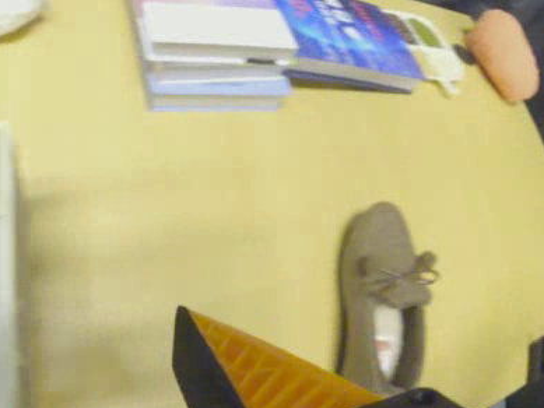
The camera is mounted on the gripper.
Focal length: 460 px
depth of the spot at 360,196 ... 52.7 cm
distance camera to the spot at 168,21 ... 41.1 cm
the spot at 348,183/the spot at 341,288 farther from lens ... The spot at 348,183
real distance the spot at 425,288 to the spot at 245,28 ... 34.1 cm
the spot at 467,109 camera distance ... 72.8 cm
